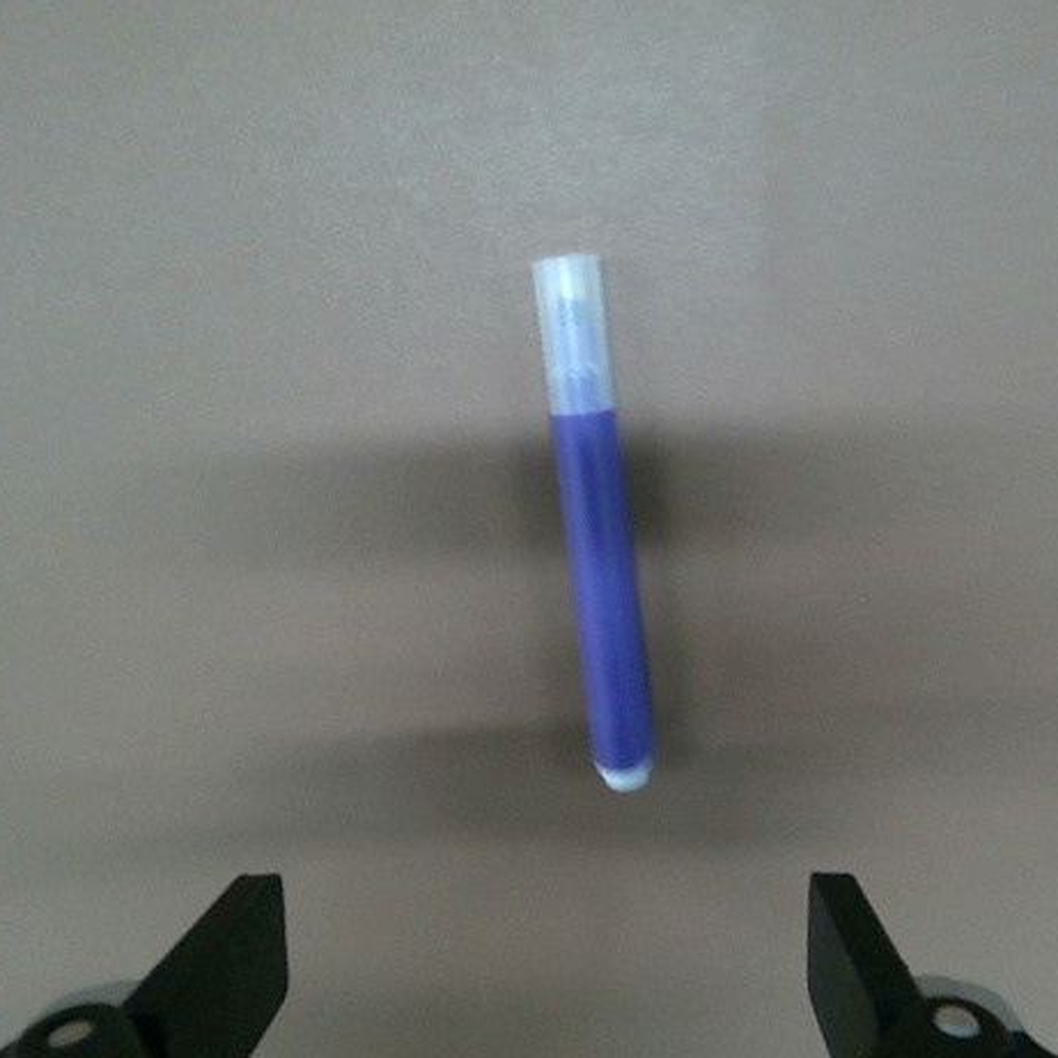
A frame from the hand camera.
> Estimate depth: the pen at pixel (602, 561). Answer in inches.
Approximately 8.5 inches
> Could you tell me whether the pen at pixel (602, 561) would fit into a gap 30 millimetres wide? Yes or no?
Yes
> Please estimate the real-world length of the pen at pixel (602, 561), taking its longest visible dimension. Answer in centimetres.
Approximately 13.4 centimetres
